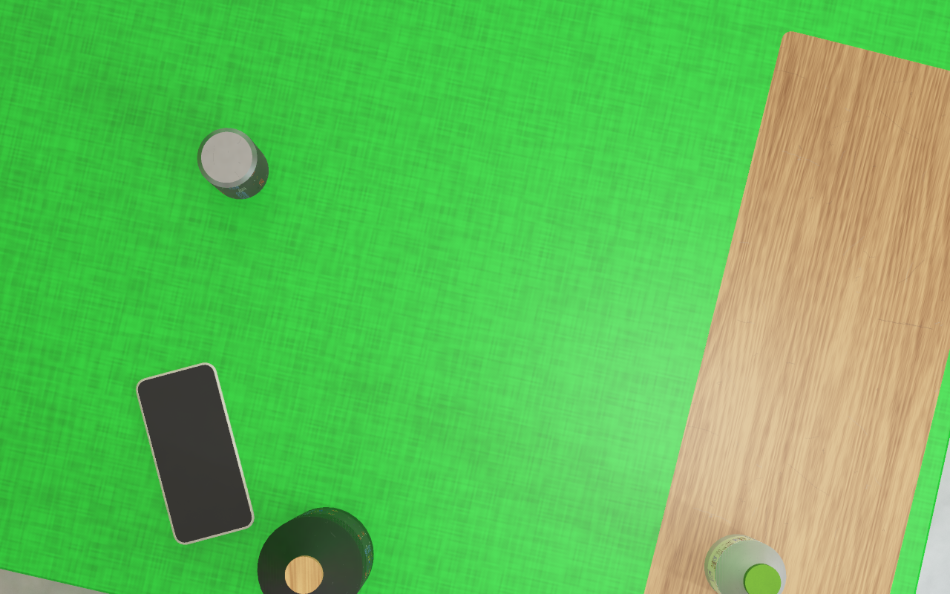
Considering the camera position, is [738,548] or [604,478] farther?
[604,478]

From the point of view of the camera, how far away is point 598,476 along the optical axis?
2.448 metres

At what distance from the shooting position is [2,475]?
8.038ft

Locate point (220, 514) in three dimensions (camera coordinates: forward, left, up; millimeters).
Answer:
(2439, 234, -201)

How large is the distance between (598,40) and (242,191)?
0.364 m

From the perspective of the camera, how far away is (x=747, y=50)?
2465 millimetres

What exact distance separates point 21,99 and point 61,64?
0.162 ft

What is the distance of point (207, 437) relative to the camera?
8.014ft

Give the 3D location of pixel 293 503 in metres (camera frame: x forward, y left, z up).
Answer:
(2.448, 0.168, -0.190)

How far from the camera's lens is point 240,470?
2.442 m

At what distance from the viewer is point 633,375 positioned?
2452 millimetres

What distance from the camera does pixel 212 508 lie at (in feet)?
8.004

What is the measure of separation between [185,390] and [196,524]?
124mm

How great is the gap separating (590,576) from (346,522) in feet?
0.862

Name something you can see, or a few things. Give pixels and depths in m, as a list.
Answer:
- can (232, 163): 2.327 m

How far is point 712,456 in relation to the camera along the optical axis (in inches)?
96.39
